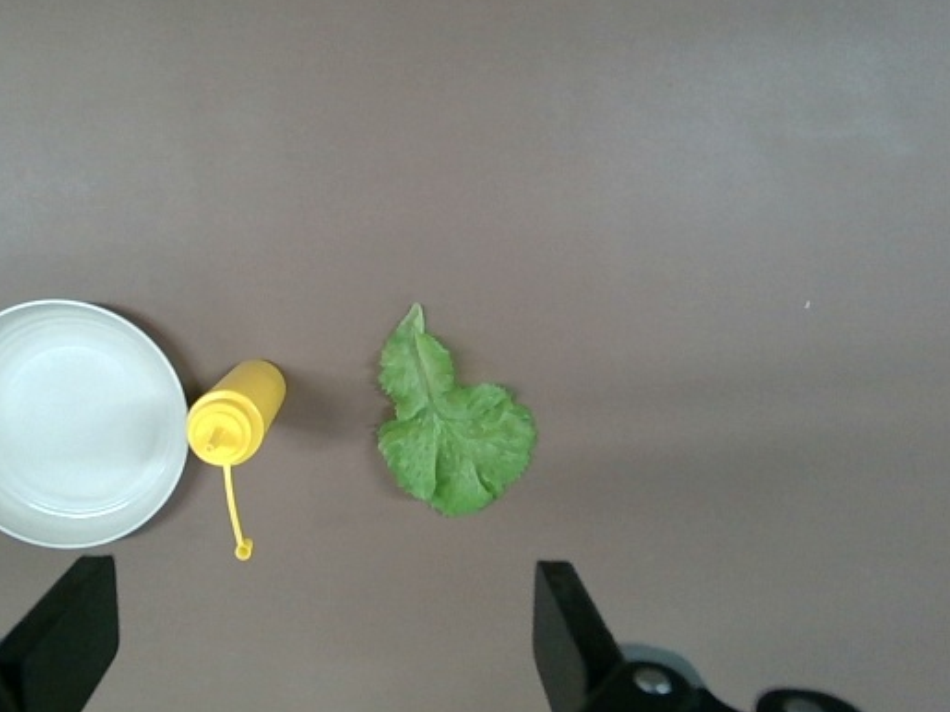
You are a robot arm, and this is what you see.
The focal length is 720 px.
<question>how much further forward from the fingertips to the leaf at pixel (458, 443)</question>
<answer>~39.8 cm</answer>
<question>How far does the leaf at pixel (458, 443) sit to either side of the jaws?</question>
<answer>7.8 cm right</answer>
